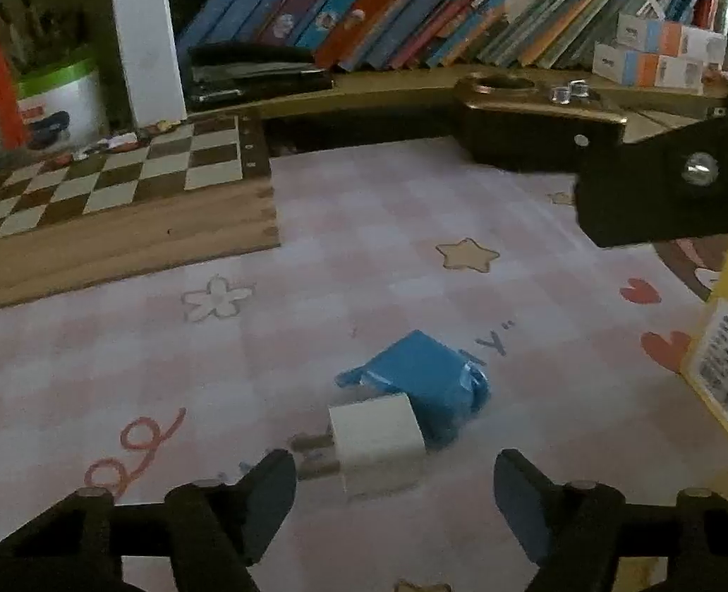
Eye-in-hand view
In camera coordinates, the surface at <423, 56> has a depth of 49 centimetres.
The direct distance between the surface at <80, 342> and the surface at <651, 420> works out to 28 centimetres.
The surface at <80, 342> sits 25 centimetres from the camera.
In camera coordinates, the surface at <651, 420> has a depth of 19 centimetres.
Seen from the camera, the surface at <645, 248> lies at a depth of 30 centimetres.
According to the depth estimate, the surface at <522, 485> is 11 centimetres from the camera.
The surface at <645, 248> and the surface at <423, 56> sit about 30 centimetres from each other.
